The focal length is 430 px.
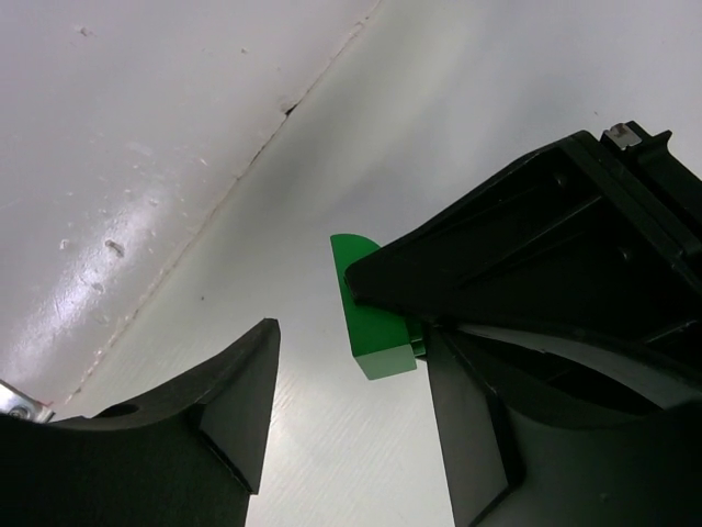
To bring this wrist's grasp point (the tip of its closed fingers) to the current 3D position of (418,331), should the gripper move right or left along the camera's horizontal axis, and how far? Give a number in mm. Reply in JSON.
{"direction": "right", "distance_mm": 22}

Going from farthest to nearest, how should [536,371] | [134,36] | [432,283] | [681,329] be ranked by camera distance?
[134,36] > [536,371] > [432,283] > [681,329]

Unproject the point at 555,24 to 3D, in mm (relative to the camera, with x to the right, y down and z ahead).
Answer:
(175, -218, 381)

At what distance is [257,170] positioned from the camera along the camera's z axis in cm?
33.9

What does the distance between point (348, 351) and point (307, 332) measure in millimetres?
37

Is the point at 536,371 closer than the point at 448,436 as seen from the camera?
No

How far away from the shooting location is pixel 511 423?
7.1 cm

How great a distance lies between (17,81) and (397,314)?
1.122ft

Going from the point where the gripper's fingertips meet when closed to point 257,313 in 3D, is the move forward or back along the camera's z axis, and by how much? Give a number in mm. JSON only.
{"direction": "forward", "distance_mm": 189}

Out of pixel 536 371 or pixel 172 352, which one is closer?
pixel 536 371

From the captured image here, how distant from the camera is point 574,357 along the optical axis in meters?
0.115

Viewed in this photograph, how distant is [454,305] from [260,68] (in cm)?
28.6

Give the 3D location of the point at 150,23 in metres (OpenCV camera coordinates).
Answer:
(-0.157, -0.185, 0.322)

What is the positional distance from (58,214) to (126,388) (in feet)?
0.449

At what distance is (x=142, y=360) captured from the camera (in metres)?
0.324

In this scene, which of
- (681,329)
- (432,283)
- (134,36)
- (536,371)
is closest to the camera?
(681,329)

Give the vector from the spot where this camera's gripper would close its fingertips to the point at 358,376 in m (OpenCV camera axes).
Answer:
(0.002, 0.065, 0.201)

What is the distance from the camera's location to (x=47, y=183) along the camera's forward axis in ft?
1.018

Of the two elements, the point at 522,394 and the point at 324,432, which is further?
the point at 324,432

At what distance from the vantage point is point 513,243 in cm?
13.3

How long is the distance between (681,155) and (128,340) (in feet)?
1.665

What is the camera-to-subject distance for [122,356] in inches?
12.65

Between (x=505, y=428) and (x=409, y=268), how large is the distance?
2.78 inches

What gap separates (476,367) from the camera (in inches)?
3.91

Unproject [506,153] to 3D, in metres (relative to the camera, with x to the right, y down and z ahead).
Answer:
(0.127, -0.100, 0.372)

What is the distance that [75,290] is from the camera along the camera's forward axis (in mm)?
313

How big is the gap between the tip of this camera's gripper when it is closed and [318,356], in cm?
20.4
